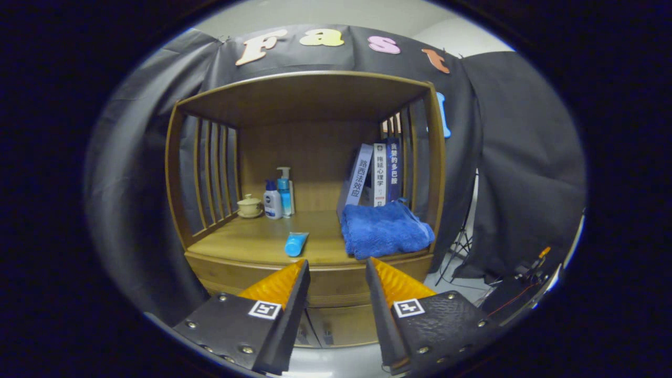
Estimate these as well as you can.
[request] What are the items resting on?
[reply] A wooden cabinet shelf
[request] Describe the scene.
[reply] A wide fisheye view shows a wooden cabinet with an open shelf in front of black curtains, with two gripper fingers in the foreground. The shelf holds a small lidded pot, two bottles, a blue tube, some upright books and a blue towel. Colourful letters are fixed to the curtain above and beside it.
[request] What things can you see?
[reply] A lidded pot, two bottles, a blue tube, upright books, a blue towel, a wooden cabinet, colourful letters, black curtains and gripper fingers.
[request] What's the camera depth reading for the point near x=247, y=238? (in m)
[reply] 0.364 m
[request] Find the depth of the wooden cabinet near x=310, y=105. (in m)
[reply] 0.395 m
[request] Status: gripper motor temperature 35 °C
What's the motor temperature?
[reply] 35 °C
